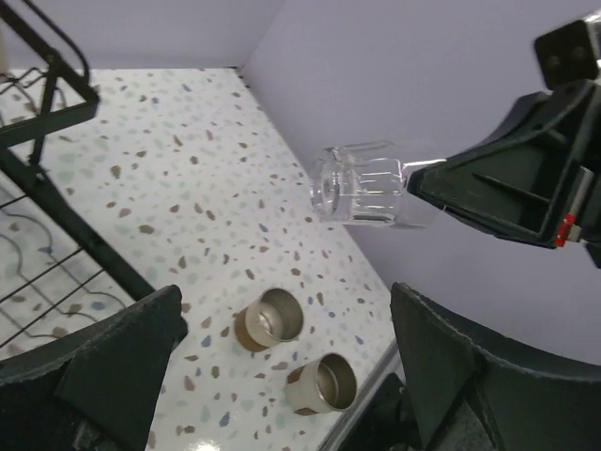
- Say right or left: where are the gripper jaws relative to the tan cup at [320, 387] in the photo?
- left
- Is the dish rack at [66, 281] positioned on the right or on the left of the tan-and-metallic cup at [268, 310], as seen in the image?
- left
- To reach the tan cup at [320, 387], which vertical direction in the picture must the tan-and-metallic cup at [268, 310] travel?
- down
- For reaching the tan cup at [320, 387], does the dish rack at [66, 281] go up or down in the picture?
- down
